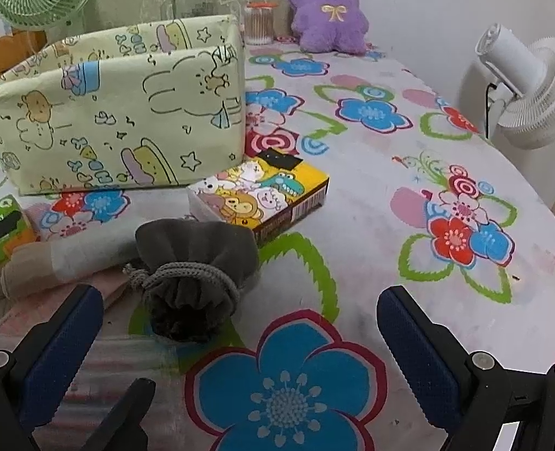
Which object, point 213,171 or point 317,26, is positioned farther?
point 317,26

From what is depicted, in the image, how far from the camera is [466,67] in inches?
26.78

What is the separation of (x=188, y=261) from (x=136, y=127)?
0.10 meters

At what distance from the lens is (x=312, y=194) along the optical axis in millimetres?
198

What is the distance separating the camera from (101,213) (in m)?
0.21

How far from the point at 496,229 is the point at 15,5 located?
66.2 centimetres

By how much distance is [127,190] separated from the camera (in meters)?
0.23

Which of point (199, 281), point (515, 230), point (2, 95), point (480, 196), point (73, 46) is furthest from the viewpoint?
point (73, 46)

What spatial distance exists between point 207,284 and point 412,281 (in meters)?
0.11

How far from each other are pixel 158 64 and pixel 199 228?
9.8 cm

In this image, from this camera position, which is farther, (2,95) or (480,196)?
(480,196)

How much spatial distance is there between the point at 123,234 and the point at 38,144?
0.11 m

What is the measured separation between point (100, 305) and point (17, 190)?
0.20 metres

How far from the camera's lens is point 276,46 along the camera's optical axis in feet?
1.78

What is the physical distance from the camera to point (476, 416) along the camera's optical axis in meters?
0.05

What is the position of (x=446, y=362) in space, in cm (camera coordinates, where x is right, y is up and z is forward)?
(4.3, -3.5, 7.3)

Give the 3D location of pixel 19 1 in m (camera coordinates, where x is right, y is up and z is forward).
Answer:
(-0.389, 0.338, 0.311)

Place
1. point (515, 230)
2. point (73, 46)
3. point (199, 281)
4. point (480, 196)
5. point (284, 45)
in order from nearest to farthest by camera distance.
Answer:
point (199, 281), point (515, 230), point (480, 196), point (73, 46), point (284, 45)

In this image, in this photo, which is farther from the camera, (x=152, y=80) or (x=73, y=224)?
(x=73, y=224)

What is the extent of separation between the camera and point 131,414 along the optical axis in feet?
0.30

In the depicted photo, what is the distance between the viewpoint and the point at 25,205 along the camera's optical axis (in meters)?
0.21

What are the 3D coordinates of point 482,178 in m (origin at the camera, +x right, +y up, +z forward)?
(0.174, 0.035, 0.244)

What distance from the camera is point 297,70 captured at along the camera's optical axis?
0.43 meters
